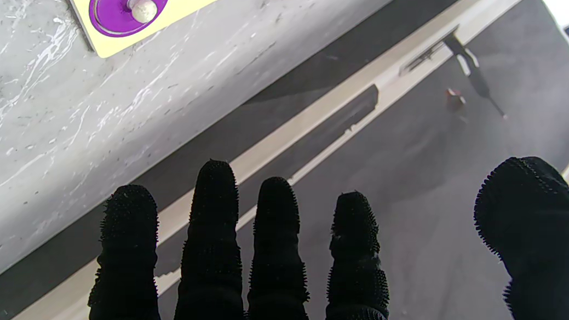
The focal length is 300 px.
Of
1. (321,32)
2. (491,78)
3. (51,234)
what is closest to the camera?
(51,234)

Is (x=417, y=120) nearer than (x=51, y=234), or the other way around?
(x=51, y=234)

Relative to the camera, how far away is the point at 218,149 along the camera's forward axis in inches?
20.56

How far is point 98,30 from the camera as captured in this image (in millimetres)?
161

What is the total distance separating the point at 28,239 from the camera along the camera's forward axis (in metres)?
0.345

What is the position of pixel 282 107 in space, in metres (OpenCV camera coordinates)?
(-0.004, -0.099, 0.580)

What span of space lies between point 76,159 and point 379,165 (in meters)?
0.540

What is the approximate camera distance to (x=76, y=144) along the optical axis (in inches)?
9.91

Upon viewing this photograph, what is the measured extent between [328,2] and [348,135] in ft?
0.895

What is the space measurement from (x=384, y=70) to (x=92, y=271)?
2.177ft

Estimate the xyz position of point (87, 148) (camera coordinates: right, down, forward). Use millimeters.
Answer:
(-184, -11, 272)

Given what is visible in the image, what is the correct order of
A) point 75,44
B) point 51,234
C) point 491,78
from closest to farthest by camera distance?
point 75,44 → point 51,234 → point 491,78

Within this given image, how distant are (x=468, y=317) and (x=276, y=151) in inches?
21.85

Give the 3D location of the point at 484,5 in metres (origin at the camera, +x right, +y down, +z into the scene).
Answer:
(0.523, -0.403, 0.820)

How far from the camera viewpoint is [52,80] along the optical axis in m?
0.174

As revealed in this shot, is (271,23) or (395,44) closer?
(271,23)

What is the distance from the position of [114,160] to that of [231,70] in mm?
178

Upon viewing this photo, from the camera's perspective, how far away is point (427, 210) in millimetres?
663

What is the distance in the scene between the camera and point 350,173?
2.011 ft

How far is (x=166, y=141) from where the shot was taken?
425 millimetres

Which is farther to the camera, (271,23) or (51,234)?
(51,234)

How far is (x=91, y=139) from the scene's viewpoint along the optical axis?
26.2 centimetres

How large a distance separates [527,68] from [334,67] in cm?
60.3
